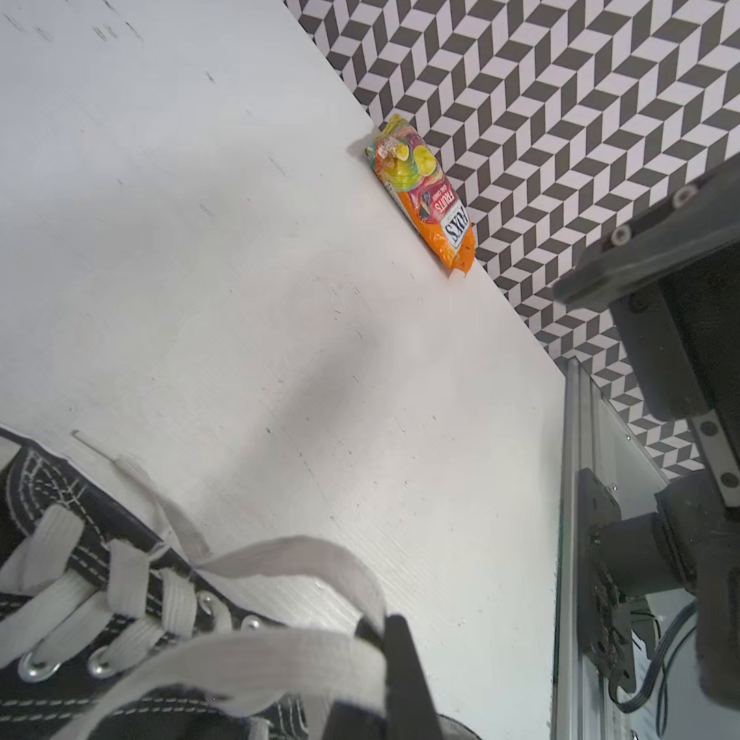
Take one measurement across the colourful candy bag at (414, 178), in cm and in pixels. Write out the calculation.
Actual size ~ 16.4 cm
Edges: (380, 130), (473, 259)
Size in the image = sqrt((473 - 380)**2 + (259 - 130)**2) = 159 px
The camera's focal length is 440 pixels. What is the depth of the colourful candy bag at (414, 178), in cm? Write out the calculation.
Distance = focal length * actual size / size in the image = 440 * 16.4 / 159 = 45.4 cm
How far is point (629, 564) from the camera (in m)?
0.370
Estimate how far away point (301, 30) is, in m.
0.485
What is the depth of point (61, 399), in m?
0.179
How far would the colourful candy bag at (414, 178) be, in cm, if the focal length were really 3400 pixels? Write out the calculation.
Distance = focal length * actual size / size in the image = 3400 * 16.4 / 159 = 350.7 cm
